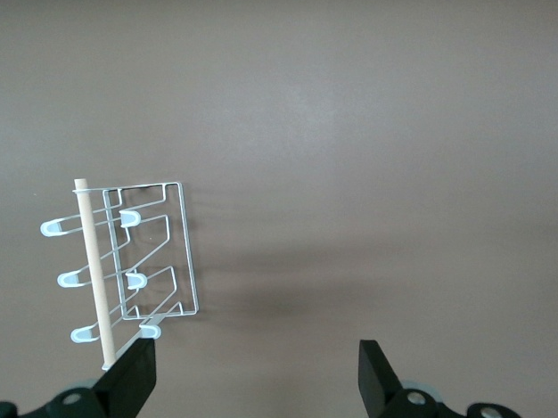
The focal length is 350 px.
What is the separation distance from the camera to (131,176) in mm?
574

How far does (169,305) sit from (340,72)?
477mm

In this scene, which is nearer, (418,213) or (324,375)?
(418,213)

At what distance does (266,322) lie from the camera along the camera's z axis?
59.0cm

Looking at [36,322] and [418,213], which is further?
[36,322]

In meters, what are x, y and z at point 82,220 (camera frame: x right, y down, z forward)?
(-0.237, 0.014, 0.415)

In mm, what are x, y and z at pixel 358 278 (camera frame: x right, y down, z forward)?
(133, 116, 572)

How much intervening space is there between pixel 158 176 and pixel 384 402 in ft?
1.733

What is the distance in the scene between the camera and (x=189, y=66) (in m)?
0.549

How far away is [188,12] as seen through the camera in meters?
0.540

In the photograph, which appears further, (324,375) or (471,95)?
(324,375)

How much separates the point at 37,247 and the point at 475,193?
2.428ft

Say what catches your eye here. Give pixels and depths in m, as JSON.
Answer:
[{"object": "rack", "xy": [99, 282], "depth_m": 0.420}]

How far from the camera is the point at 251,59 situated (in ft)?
1.779

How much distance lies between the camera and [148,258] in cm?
58.9

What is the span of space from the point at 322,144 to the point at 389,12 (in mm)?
221

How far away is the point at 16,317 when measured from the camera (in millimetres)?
613

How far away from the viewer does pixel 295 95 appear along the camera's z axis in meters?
0.545
